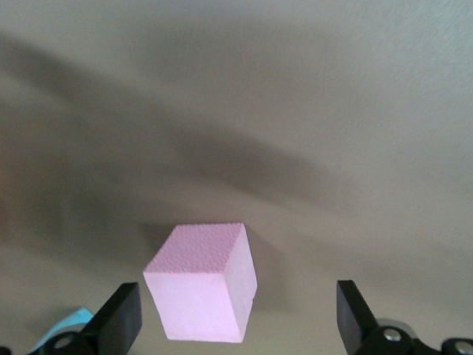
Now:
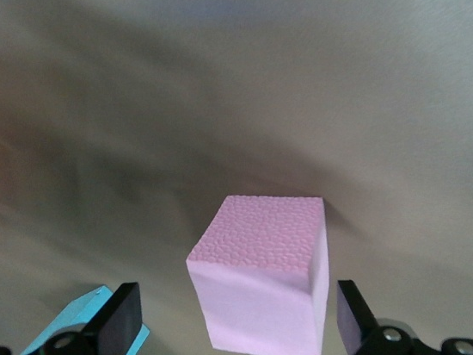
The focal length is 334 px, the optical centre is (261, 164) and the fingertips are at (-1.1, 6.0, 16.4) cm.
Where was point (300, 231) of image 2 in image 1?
[223, 247]
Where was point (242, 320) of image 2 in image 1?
[186, 314]
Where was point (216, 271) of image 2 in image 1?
[164, 279]
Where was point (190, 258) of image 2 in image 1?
[146, 271]
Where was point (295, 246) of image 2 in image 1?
[217, 257]
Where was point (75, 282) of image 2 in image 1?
[57, 307]
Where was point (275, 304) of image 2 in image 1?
[206, 299]
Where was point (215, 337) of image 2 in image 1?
[168, 330]
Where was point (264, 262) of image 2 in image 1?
[195, 269]
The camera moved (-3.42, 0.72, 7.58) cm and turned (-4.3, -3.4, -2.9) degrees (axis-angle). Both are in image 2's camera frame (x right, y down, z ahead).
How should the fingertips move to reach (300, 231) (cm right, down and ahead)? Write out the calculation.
Match in image 1: (223, 247)
Lens distortion: small
Corrected for the turn = (223, 247) rotated by (4.3, 3.4, 2.9) degrees = (240, 219)
Parallax in x = 240 - 300 = -60 px
Pixels from centre = 240 - 261 = -21 px
Depth = (focal length * move right - pixels from centre * move ahead) / parallax = (334 * (-3.42) - (-21) * 7.58) / (-60) = (-1142.28 - (-159.18)) / (-60) = -983.1 / (-60) = 16.4 cm
Right of the camera = (x - centre x) * depth / focal length = (300 - 261) * 16.4 / 334 = 1.9 cm
Down from the camera = (y - centre y) * depth / focal length = (231 - 164) * 16.4 / 334 = 3.3 cm
Offset = (right, down, depth) - fingertips = (1.9, 3.3, 16.4) - (-1.1, 6.0, 16.4) = (3.0, -2.7, 0.0) cm
If I closed now, would that point be between the fingertips? no
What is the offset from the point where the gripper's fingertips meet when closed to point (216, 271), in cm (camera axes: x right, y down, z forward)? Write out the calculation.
Match in image 1: (164, 279)
Lens distortion: small
Corrected for the turn = (164, 279) rotated by (4.3, 3.4, 2.9) degrees = (182, 246)
Parallax in x = 182 - 216 = -34 px
Pixels from centre = 182 - 261 = -79 px
Depth = (focal length * move right - pixels from centre * move ahead) / parallax = (334 * (-3.42) - (-79) * 7.58) / (-34) = (-1142.28 - (-598.82)) / (-34) = -543.46 / (-34) = 16.0 cm
Right of the camera = (x - centre x) * depth / focal length = (216 - 261) * 16.0 / 334 = -2.2 cm
Down from the camera = (y - centre y) * depth / focal length = (271 - 164) * 16.0 / 334 = 5.1 cm
Offset = (right, down, depth) - fingertips = (-2.2, 5.1, 16.0) - (-1.1, 6.0, 16.4) = (-1.1, -0.9, -0.4) cm
If I closed now, would that point be between the fingertips? yes
